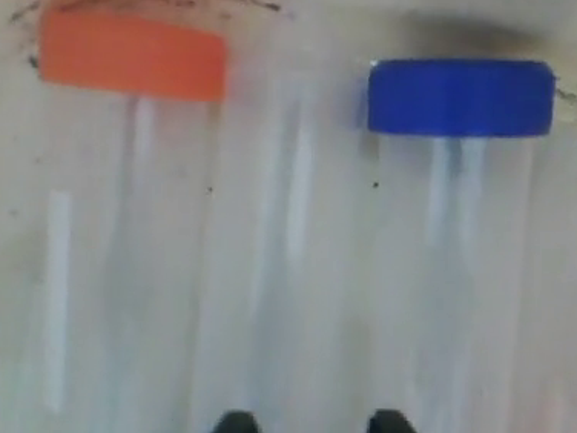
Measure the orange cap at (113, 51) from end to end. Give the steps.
Real size ≈ 3.4 cm
Edge pixels: (41, 42), (224, 67)
Size in pixels = sqrt((224 - 41)^2 + (67 - 42)^2) = 185 px
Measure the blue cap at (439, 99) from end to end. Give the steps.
Real size ≈ 3.3 cm
Edge pixels: (369, 99), (553, 99)
Size in pixels = 553 - 369 = 184 px
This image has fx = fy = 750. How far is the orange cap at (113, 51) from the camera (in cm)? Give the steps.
Distance = focal length * real size / size in pixels = 750 * 3.4 / 185 = 13.8 cm
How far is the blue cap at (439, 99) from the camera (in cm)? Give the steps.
Distance = focal length * real size / size in pixels = 750 * 3.3 / 184 = 13.5 cm
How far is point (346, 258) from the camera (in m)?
0.167
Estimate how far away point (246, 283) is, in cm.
16.9
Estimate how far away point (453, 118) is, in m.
0.133
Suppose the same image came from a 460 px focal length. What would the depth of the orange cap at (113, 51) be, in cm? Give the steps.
Distance = focal length * real size / size in pixels = 460 * 3.4 / 185 = 8.5 cm
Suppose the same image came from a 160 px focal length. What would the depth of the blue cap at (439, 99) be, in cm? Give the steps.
Distance = focal length * real size / size in pixels = 160 * 3.3 / 184 = 2.9 cm
